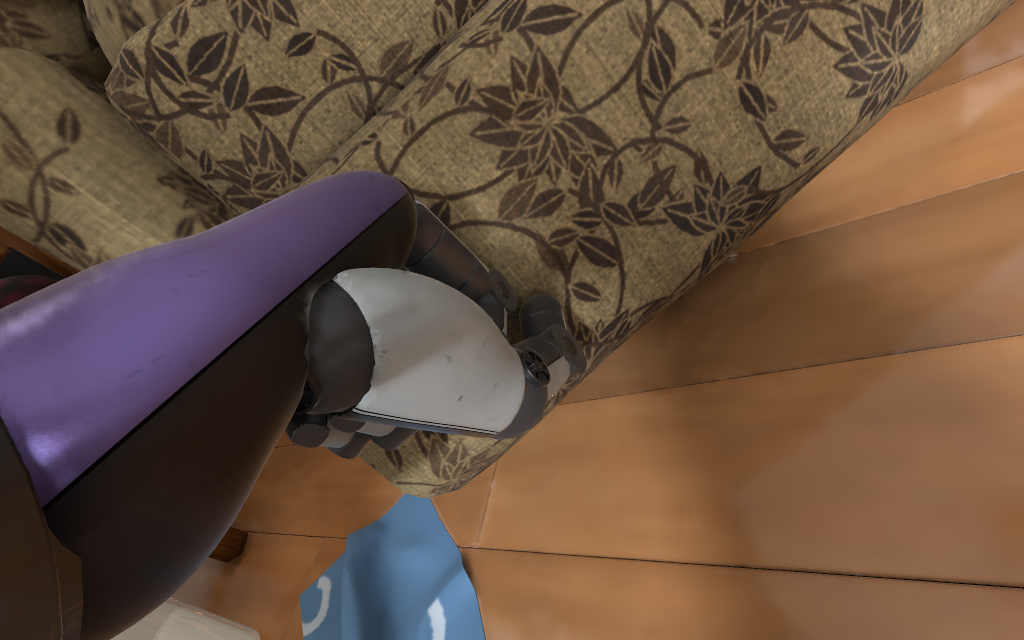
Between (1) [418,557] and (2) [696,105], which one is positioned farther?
(1) [418,557]

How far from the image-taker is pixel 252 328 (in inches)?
3.88

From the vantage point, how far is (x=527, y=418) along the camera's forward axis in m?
0.178

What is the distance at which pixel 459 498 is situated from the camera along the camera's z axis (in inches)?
18.25

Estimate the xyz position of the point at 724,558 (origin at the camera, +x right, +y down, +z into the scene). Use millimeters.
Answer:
(139, 156, 293)

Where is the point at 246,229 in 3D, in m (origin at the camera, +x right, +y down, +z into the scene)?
(-0.070, -0.024, 0.118)

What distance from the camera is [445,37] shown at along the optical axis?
288 mm

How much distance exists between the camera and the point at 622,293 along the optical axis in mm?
303

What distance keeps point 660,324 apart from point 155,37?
17.19 inches

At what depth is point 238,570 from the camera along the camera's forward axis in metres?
0.629

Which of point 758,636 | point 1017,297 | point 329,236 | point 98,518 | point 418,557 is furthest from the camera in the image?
point 418,557

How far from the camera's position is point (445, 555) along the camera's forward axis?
42.7cm

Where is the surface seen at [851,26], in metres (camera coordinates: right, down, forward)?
(0.209, -0.181, 0.275)

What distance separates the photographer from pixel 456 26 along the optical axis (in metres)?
0.287

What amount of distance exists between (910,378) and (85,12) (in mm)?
615

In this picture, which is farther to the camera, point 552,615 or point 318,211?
point 552,615

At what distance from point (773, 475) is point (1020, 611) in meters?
0.117

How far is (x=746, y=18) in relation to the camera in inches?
10.45

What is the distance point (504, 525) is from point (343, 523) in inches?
10.02

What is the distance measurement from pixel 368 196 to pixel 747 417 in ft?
1.027

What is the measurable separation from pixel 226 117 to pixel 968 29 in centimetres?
49.0

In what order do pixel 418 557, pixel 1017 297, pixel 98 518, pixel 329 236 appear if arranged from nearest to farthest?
pixel 98 518, pixel 329 236, pixel 1017 297, pixel 418 557
